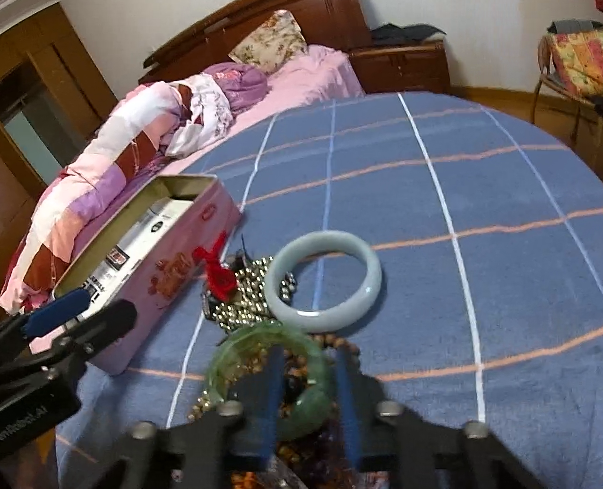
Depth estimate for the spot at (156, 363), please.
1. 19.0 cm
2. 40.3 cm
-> 1.
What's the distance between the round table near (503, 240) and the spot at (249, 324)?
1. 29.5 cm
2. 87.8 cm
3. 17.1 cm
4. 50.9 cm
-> 3.
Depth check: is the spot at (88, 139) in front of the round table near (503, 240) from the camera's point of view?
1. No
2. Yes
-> 1.
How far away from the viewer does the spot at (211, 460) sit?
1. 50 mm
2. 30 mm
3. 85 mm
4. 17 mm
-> 1.
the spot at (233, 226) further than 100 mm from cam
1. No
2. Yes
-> 2.
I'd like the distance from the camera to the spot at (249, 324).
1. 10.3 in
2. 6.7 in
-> 2.
